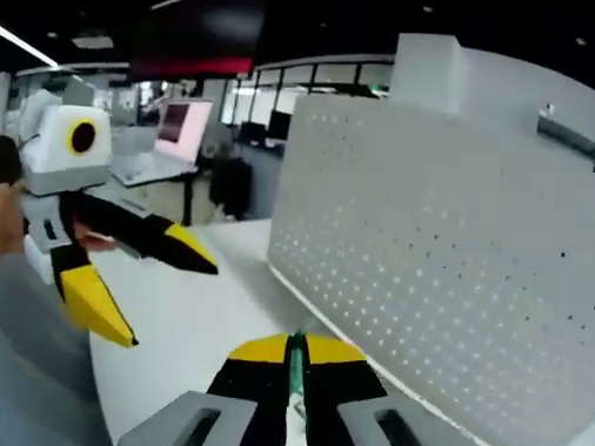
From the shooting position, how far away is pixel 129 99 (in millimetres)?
3866

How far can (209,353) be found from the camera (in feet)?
1.006

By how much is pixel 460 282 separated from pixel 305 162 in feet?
1.026

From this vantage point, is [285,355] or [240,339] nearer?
[285,355]

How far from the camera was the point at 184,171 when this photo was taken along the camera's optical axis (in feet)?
2.348

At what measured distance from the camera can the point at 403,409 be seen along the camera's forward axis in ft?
0.159

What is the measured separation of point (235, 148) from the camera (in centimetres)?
283.3

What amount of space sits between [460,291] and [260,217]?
2.445 m

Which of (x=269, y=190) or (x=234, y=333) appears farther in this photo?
(x=269, y=190)

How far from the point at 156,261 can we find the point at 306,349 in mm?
478

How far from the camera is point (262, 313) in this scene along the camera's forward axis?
412mm

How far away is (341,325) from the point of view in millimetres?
391

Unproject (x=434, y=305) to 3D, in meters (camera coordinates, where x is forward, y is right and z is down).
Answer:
(0.265, 0.170, 0.104)

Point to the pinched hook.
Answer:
[295, 365]

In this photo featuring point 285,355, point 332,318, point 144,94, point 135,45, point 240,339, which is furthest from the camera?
point 144,94

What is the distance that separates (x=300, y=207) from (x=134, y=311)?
345 mm

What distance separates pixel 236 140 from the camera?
285.0 cm

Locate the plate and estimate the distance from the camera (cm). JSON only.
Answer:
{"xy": [468, 292], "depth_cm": 22.9}

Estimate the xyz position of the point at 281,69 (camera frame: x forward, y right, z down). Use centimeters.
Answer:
(437.3, -31.9, -311.7)
